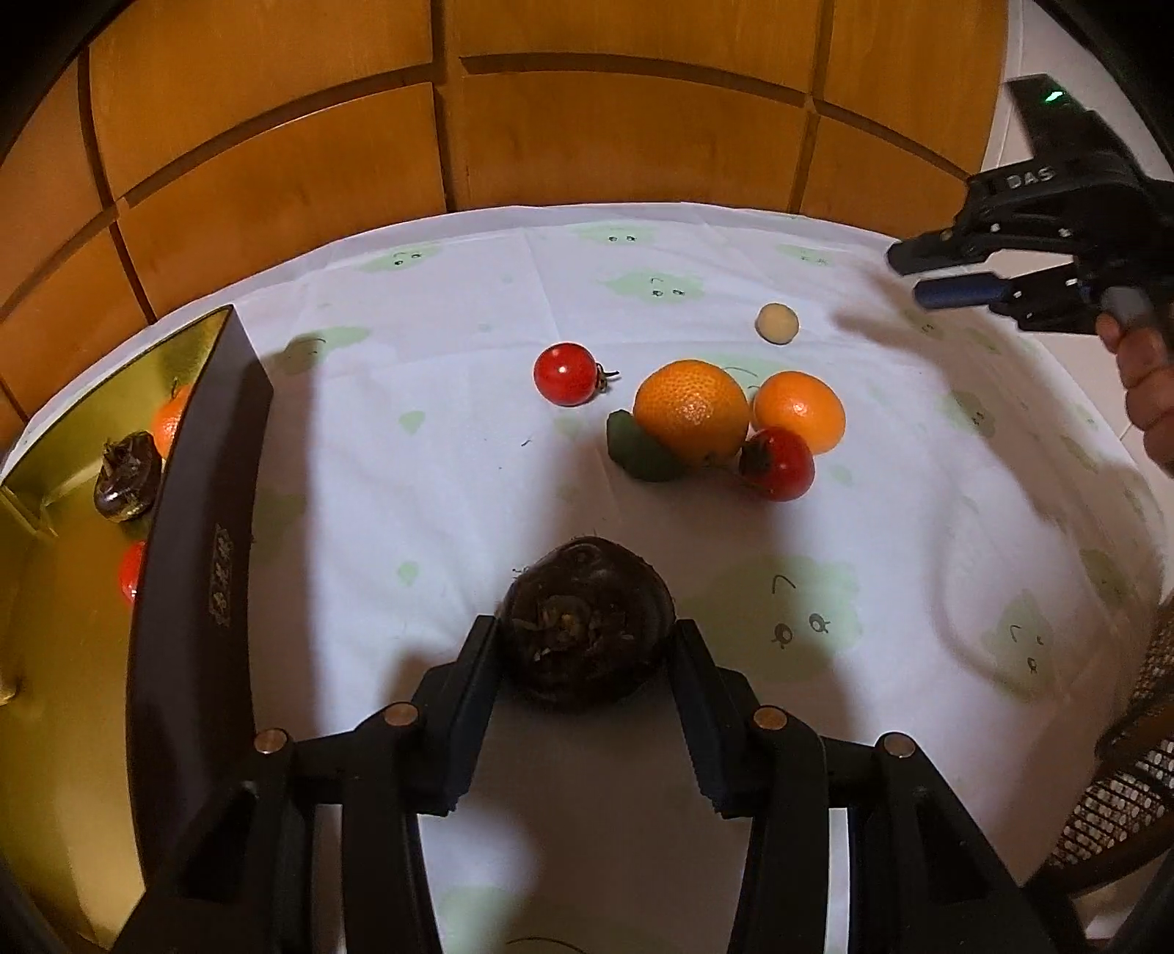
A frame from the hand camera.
[request] From where the camera stands, is the dark brown round fruit at pixel (588, 610) or the cherry tomato at pixel (566, 373) closer?
[reply] dark brown round fruit
[request] What gripper opening do I need for the cherry tomato at pixel (566, 373) in cm? Just the number.
[reply] 2.8
[request] How far is the gold tray at pixel (199, 514) to the small tan fruit at pixel (778, 323) in cm? Just the number.
[reply] 27.9
[request] What is the depth value of the red tomato at pixel (778, 463) in cm? Just the number.
[reply] 14.6
[request] If you stretched a string from the red tomato at pixel (778, 463) straight to the cherry tomato at pixel (566, 373), how long would it be in cm? Just the number.
[reply] 8.7
